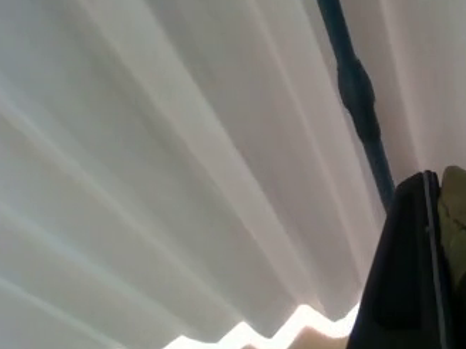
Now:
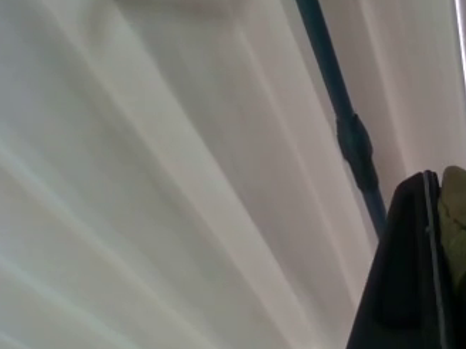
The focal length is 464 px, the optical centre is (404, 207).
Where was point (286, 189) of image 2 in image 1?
[284, 139]
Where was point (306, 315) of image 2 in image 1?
[304, 268]
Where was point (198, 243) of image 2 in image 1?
[193, 194]
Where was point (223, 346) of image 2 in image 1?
[222, 298]
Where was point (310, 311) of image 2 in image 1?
[309, 264]
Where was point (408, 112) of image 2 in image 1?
[413, 60]
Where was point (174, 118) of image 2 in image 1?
[164, 60]
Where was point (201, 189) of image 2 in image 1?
[195, 137]
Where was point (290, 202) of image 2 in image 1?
[288, 153]
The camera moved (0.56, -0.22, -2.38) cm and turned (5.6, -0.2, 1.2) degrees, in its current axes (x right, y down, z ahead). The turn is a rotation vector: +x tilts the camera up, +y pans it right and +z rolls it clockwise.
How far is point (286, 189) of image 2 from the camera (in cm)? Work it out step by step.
Same point in image 1: (284, 139)
Lens distortion: small
Without the rotation = (284, 139) rotated by (-5.6, 0.2, -1.2) degrees = (286, 187)
Parallax in y = 187 - 189 = -2 px, too small to triangulate
Depth ≈ 78.6 cm
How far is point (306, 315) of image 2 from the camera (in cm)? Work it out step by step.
Same point in image 1: (304, 268)
Lens distortion: small
Without the rotation = (304, 268) rotated by (-5.6, 0.2, -1.2) degrees = (306, 317)
Parallax in y = 317 - 315 = 2 px, too small to triangulate
Depth ≈ 101.0 cm
